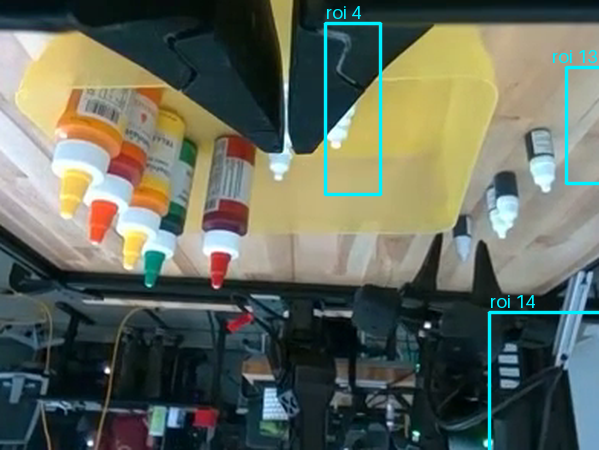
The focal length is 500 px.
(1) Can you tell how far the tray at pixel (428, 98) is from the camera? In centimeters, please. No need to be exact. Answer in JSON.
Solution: {"estimate_cm": 34}
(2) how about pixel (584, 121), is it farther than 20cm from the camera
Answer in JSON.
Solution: {"estimate": true}
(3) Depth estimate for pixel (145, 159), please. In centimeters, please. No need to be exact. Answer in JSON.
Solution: {"estimate_cm": 33}
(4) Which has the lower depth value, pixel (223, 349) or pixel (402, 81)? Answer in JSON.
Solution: {"estimate": "pixel (402, 81)"}
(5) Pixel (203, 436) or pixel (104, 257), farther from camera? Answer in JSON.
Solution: {"estimate": "pixel (203, 436)"}
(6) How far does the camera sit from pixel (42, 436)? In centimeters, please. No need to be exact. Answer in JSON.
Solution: {"estimate_cm": 435}
